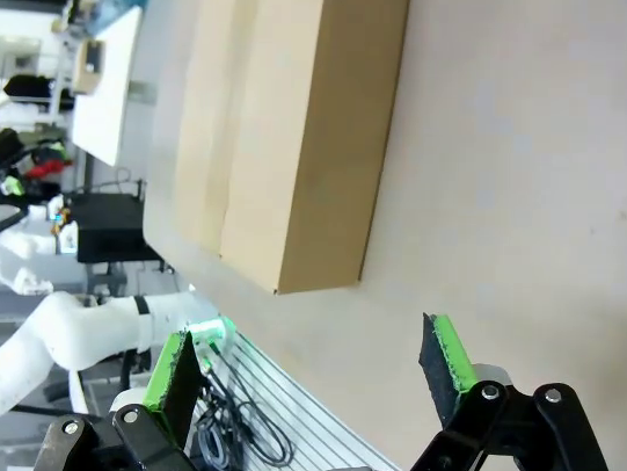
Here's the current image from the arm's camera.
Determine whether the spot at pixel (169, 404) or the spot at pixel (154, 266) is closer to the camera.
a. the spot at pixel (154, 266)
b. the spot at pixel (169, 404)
b
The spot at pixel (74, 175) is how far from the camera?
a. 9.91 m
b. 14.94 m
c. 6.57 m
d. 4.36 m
d
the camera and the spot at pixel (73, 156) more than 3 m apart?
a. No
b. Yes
b
